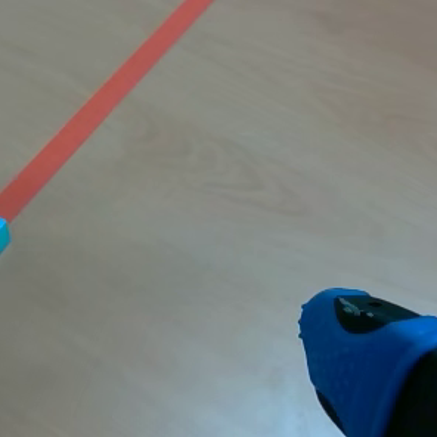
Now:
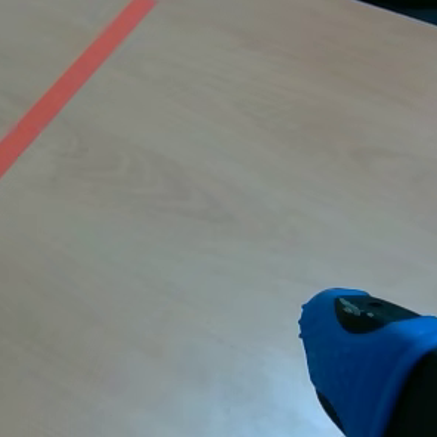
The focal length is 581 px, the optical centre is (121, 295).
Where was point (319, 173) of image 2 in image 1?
[401, 167]
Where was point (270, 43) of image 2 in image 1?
[350, 28]
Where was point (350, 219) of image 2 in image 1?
[434, 217]
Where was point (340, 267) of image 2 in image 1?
[423, 269]
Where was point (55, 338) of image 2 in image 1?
[122, 330]
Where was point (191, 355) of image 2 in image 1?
[263, 354]
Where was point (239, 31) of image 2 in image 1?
[317, 15]
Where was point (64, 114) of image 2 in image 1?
[133, 97]
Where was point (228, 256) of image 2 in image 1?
[303, 251]
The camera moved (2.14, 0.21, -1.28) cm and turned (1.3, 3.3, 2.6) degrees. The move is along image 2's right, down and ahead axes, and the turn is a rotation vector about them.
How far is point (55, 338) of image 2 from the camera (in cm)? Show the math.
In image 1: (122, 330)
Lens distortion: small
Corrected for the turn = (122, 330) rotated by (-1.3, -3.3, -2.6) degrees = (90, 344)
Parallax in x = 90 - 55 = 35 px
Pixels from centre = 90 - 121 = -31 px
Depth = (focal length × move right - pixels from centre × move ahead) / parallax = (581 × 2.14 - (-31) × (-1.28)) / 35 = (1243.34 - 39.68) / 35 = 1203.66 / 35 = 34.4 cm
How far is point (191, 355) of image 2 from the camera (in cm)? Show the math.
In image 1: (263, 354)
Lens distortion: small
Corrected for the turn = (263, 354) rotated by (-1.3, -3.3, -2.6) degrees = (231, 361)
Parallax in x = 231 - 191 = 40 px
Pixels from centre = 231 - 121 = 110 px
Depth = (focal length × move right - pixels from centre × move ahead) / parallax = (581 × 2.14 - 110 × (-1.28)) / 40 = (1243.34 - (-140.8)) / 40 = 1384.14 / 40 = 34.6 cm
